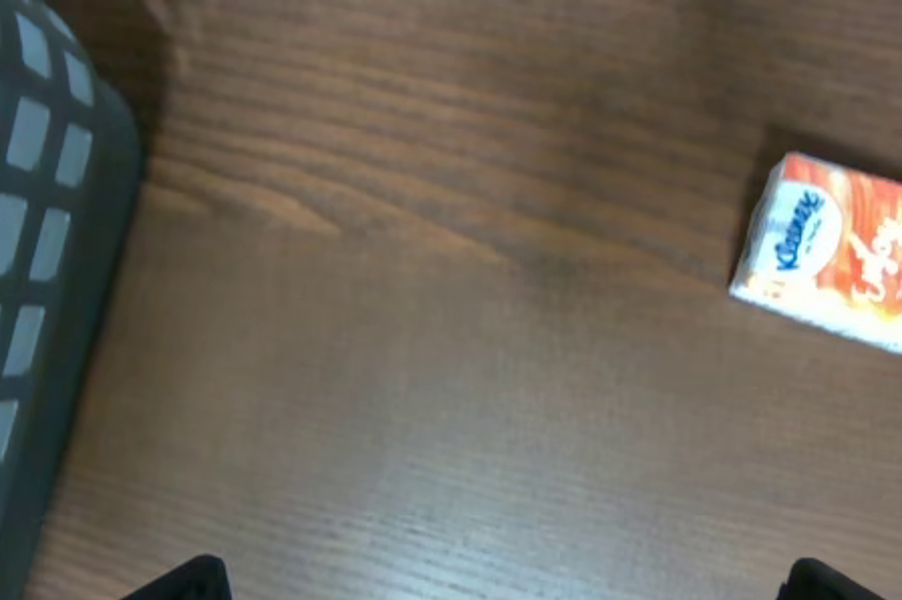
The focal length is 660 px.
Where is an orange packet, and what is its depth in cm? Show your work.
Pixel: (864, 244)
Edge pixels: (835, 333), (884, 179)
Apparent span = sqrt((884 - 835)^2 + (333 - 179)^2) = 162 px
True span ≈ 5.7 cm
Depth = focal length * true span / apparent span = 660 * 5.7 / 162 = 23.2 cm
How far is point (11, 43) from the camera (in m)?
0.20
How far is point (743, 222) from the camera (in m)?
0.26
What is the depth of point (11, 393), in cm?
24.0
